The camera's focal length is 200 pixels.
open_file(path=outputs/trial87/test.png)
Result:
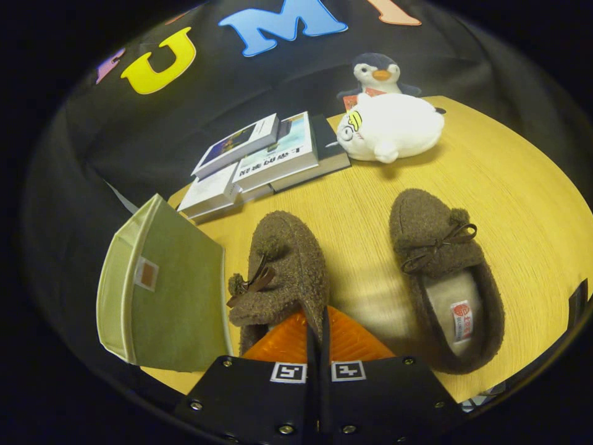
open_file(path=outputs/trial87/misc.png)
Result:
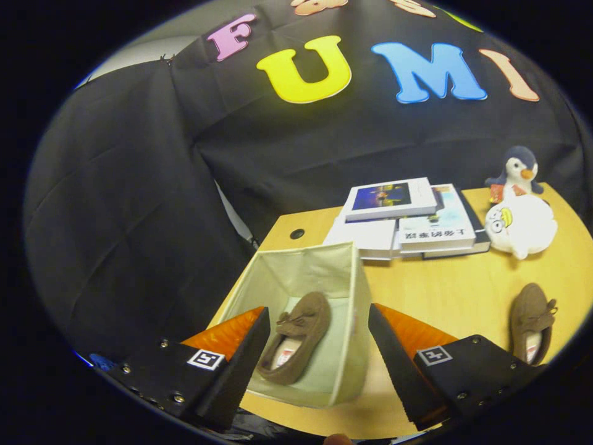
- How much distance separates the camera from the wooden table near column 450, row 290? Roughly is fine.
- approximately 282 millimetres
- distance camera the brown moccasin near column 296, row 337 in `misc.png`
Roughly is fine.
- approximately 328 millimetres
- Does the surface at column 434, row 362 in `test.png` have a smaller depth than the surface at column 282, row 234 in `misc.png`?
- yes
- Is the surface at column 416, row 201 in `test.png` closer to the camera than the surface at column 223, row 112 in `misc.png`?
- yes
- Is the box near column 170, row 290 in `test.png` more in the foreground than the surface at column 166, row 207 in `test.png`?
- yes
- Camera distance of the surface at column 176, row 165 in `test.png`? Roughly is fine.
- approximately 714 millimetres
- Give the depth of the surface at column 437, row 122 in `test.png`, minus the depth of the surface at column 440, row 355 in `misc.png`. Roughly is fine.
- 180 millimetres
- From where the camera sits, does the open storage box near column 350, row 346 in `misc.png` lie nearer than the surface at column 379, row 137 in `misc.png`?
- yes
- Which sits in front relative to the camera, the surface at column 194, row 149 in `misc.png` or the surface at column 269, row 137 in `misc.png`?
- the surface at column 269, row 137 in `misc.png`
